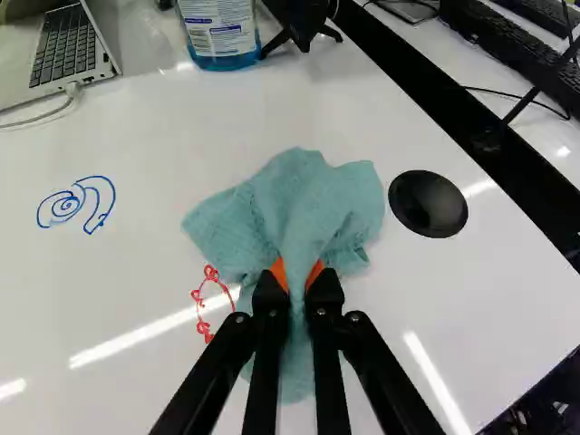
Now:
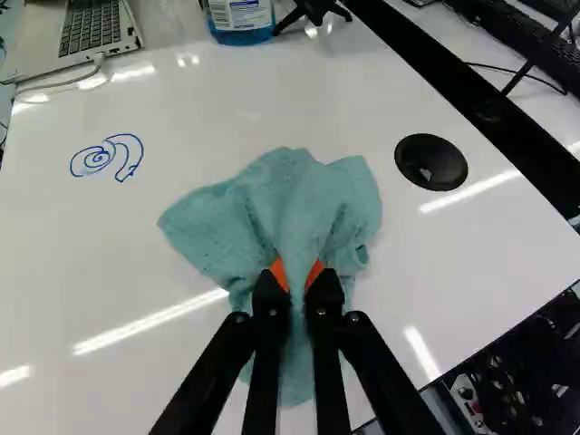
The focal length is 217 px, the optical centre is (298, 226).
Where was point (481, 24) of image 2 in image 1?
[478, 42]
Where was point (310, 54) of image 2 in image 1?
[298, 80]
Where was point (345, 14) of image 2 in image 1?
[335, 35]
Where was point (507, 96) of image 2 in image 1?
[509, 124]
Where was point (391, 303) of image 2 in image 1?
hidden
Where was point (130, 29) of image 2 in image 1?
[106, 55]
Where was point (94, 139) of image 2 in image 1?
[63, 182]
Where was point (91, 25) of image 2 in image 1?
[66, 51]
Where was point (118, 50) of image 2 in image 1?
[92, 78]
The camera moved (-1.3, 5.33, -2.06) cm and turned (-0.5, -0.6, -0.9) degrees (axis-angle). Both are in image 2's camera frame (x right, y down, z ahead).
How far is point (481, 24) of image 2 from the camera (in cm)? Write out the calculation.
Match in image 1: (478, 42)
Lens distortion: too large to triangulate
Estimated depth ≈ 39.3 cm
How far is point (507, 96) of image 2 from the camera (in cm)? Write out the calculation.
Match in image 1: (509, 124)
Lens distortion: too large to triangulate
Estimated depth ≈ 31.7 cm
